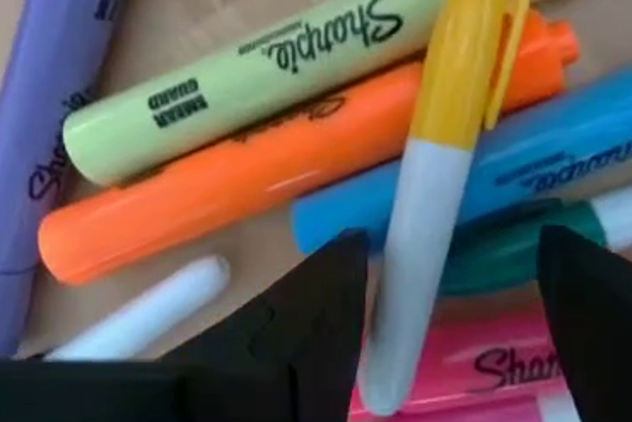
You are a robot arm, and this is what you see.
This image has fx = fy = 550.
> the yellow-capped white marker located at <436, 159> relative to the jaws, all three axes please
left 0.3 cm, up 2.1 cm and back 0.8 cm
